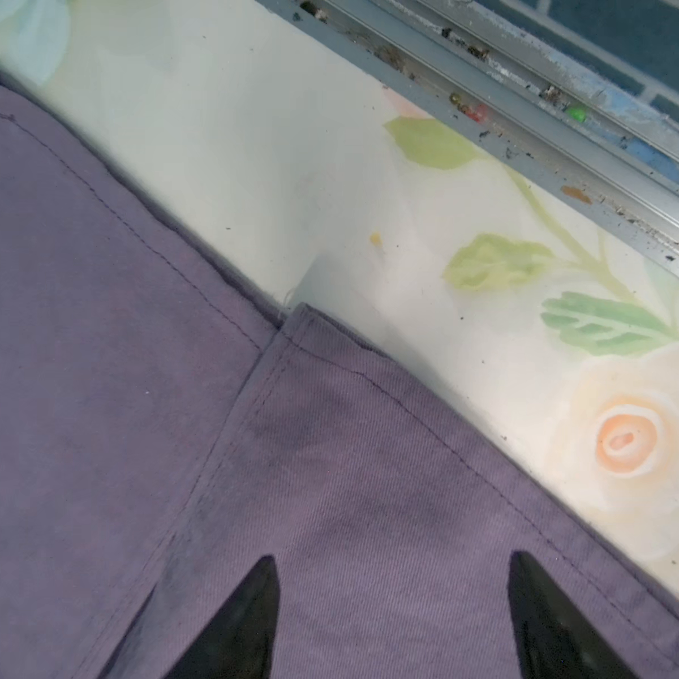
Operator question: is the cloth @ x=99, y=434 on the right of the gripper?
No
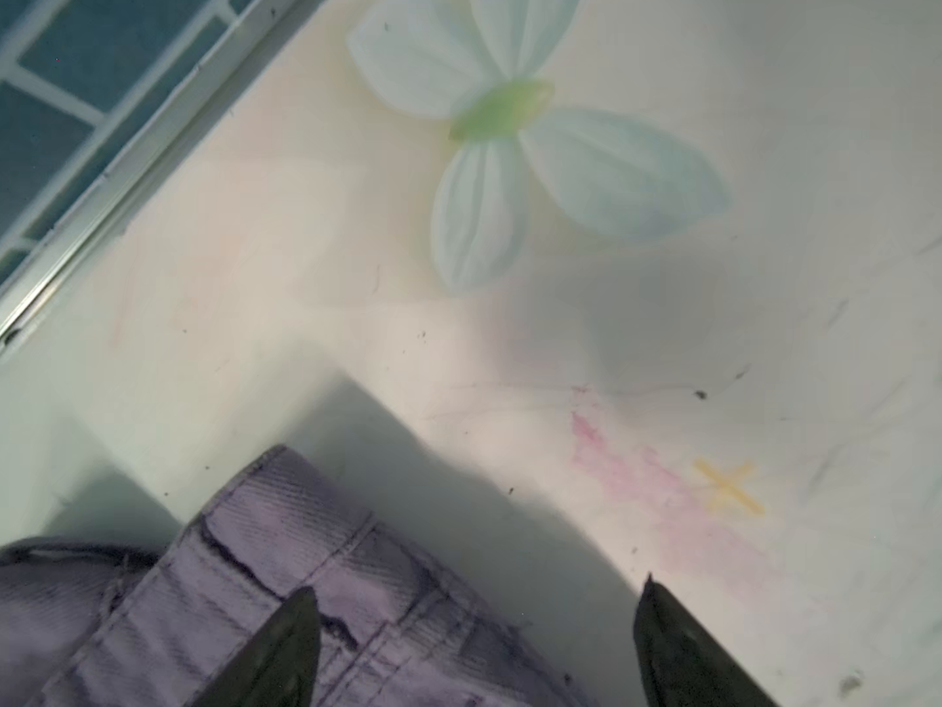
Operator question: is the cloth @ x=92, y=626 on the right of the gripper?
No
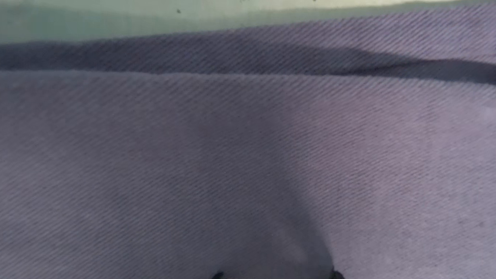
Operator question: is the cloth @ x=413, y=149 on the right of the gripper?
Yes
